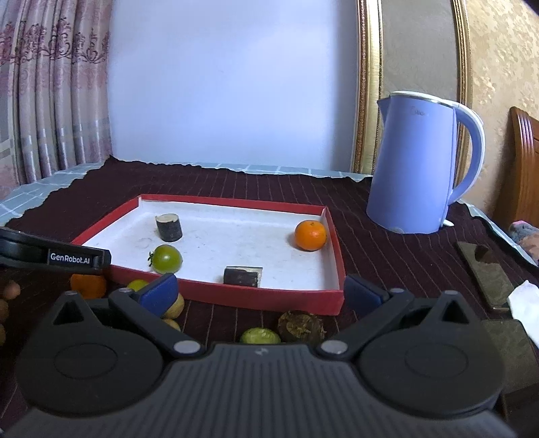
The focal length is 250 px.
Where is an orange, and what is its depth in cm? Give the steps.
Location: (309, 233)
Endpoints: (294, 235), (326, 235)
Apparent size = 326 - 294 = 32 px
True size: about 4.0 cm
Distance = focal length * true size / apparent size = 250 * 4.0 / 32 = 31.2 cm
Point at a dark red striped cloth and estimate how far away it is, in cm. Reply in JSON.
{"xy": [421, 263], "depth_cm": 28.1}
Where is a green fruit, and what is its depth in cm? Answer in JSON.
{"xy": [165, 259], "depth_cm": 25.2}
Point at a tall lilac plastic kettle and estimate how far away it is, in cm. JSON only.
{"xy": [412, 192], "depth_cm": 34.1}
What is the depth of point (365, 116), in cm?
69.3
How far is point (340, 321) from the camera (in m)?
0.208
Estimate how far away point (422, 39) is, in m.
0.533
